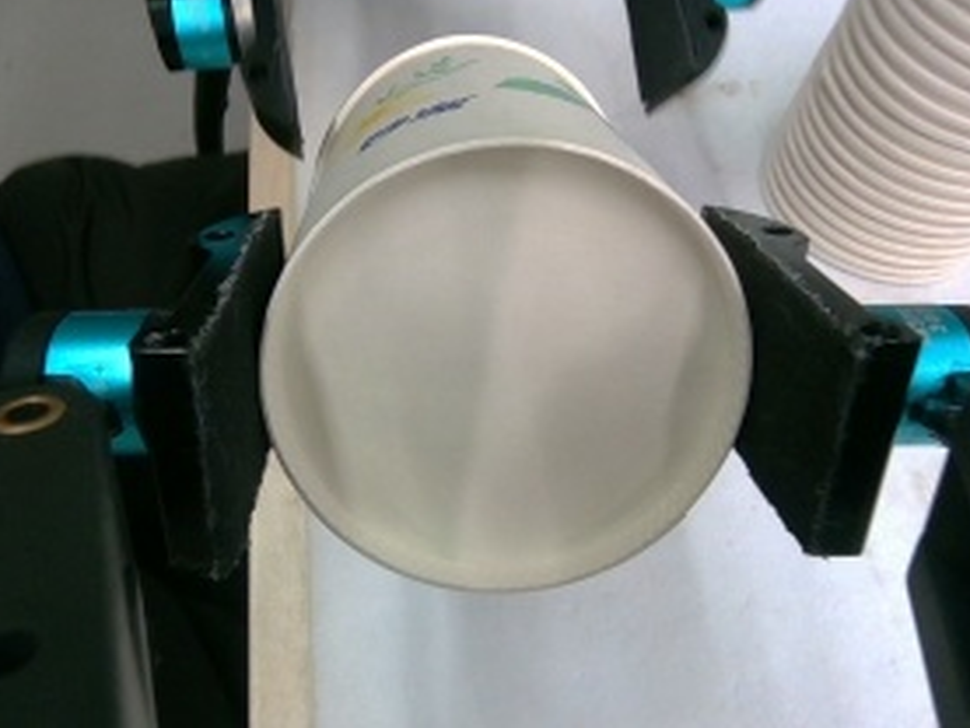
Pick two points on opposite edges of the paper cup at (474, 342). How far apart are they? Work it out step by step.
Real size ≈ 5.4 cm
Edge pixels: (301, 496), (657, 180)
Apparent size = sqrt((657 - 301)^2 + (496 - 180)^2) = 476 px
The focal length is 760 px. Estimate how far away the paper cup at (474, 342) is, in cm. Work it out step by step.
Distance from the camera = focal length * real size / apparent size = 760 * 5.4 / 476 = 8.6 cm
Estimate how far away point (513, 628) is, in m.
0.186
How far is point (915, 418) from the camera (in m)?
0.078
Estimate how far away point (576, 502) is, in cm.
9.2
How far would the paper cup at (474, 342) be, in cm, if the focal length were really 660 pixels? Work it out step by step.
Distance from the camera = focal length * real size / apparent size = 660 * 5.4 / 476 = 7.5 cm
